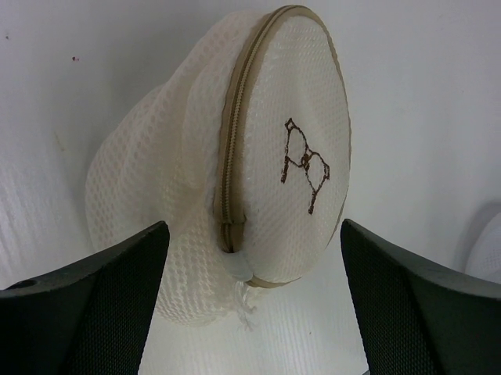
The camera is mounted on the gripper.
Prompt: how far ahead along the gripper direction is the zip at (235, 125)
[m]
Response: 0.010

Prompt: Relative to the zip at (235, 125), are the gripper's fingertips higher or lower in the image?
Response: lower

